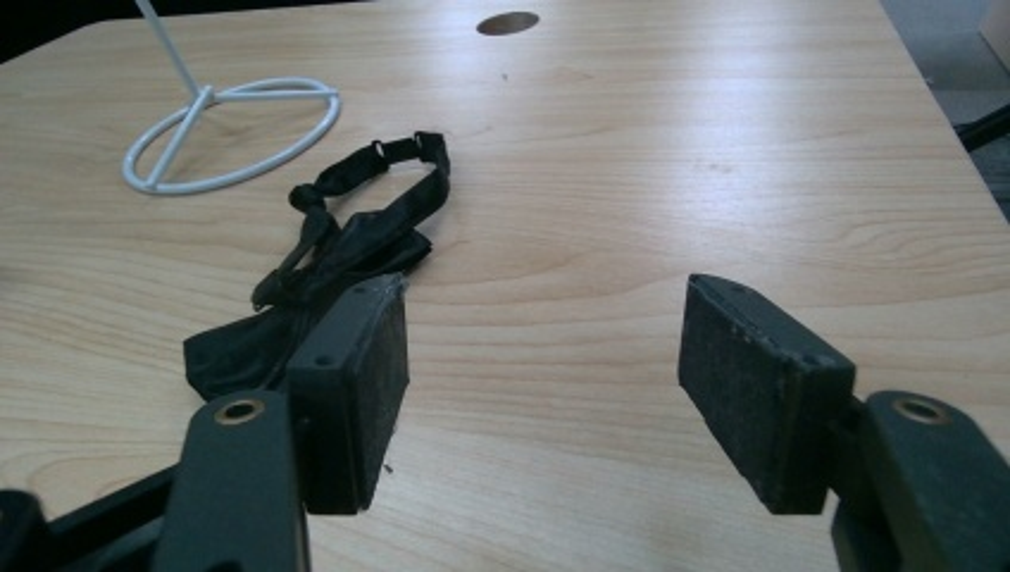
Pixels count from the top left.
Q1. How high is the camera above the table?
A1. 0.14 metres.

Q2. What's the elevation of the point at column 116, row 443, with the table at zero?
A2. 0.00 metres.

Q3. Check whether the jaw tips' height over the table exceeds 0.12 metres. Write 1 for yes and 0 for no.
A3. 0.

